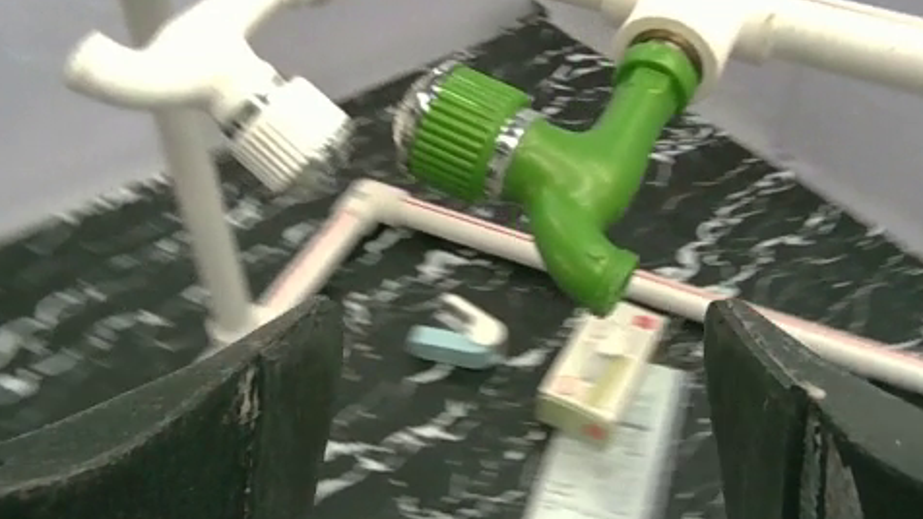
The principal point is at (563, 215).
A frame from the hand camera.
where is the ribbed green knob relative to the camera? answer as x, y, z in centimetres, using x forward, y right, z down.
=> (23.8, -2.7, -3.0)
